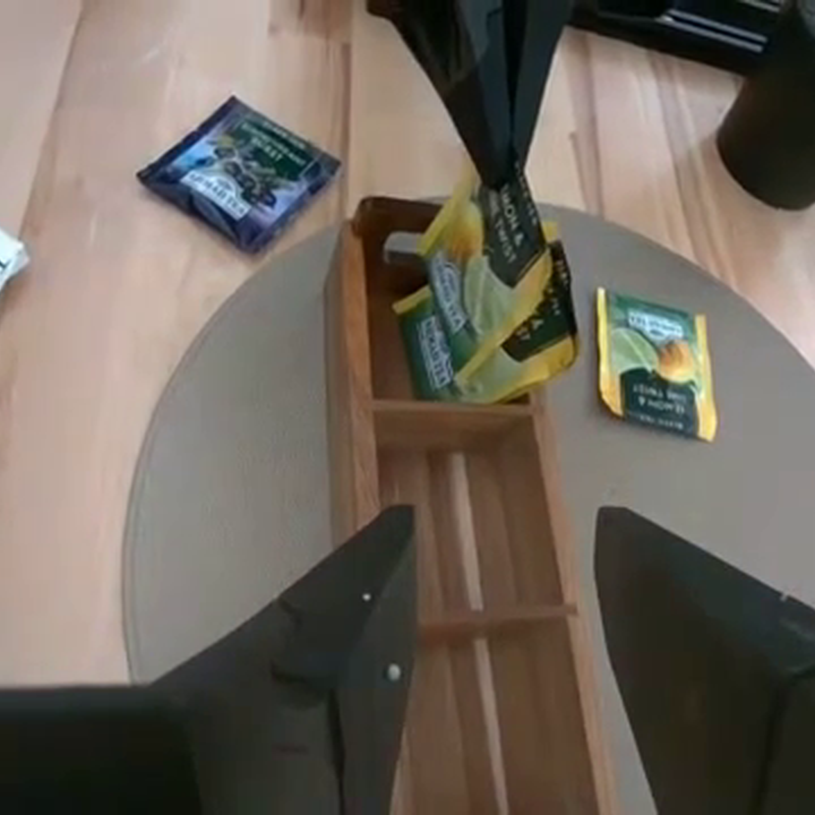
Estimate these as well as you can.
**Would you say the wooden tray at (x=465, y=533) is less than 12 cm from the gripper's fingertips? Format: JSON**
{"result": false}

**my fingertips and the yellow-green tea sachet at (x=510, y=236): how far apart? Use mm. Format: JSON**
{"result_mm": 161}

